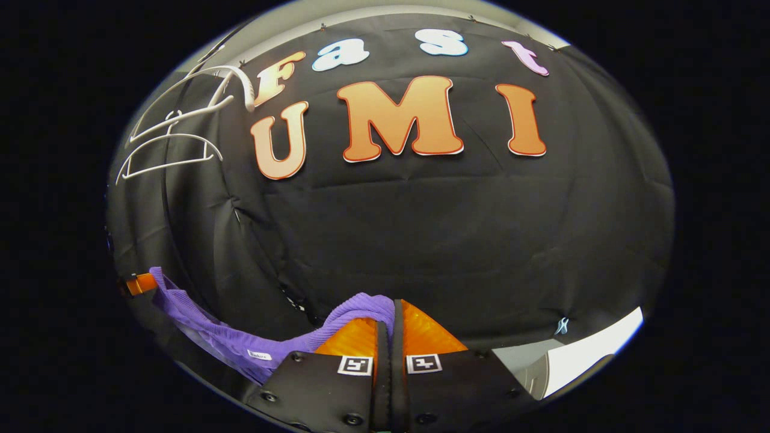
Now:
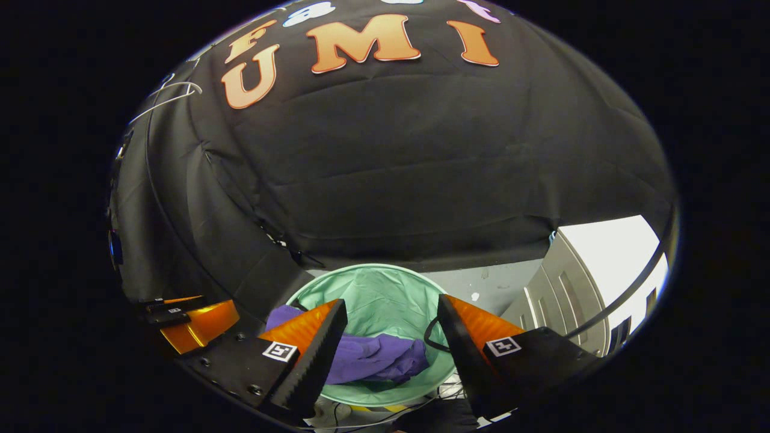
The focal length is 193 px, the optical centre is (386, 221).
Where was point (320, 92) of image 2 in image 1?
[352, 187]
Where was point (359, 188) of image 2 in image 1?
[381, 285]
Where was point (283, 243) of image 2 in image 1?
[301, 307]
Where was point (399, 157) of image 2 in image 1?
[424, 266]
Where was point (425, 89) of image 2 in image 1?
[462, 198]
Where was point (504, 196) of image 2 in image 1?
[521, 298]
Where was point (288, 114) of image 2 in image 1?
[319, 203]
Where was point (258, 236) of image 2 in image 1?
[279, 298]
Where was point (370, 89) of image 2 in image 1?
[405, 194]
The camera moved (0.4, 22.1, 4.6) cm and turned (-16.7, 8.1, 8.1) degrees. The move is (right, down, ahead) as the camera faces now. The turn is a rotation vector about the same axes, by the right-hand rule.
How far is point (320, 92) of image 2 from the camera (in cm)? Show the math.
In image 1: (352, 187)
Lens distortion: too large to triangulate
Depth by eye ≈ 47.0 cm
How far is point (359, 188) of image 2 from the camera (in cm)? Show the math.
In image 1: (381, 285)
Lens distortion: too large to triangulate
Depth by eye ≈ 72.6 cm
